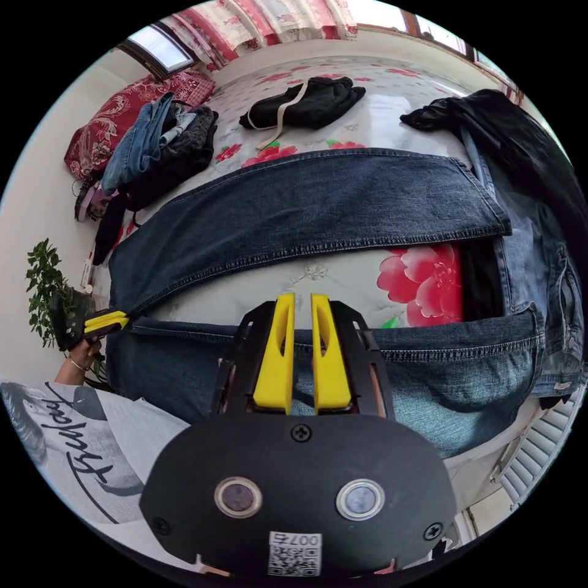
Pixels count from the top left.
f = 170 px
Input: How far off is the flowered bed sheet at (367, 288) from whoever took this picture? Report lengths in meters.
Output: 0.241 m
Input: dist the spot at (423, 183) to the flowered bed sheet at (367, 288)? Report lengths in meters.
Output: 0.251 m
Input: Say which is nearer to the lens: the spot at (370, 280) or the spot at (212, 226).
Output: the spot at (370, 280)
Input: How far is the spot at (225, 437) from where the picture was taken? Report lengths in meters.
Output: 0.042 m
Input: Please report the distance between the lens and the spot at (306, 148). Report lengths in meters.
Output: 0.316 m
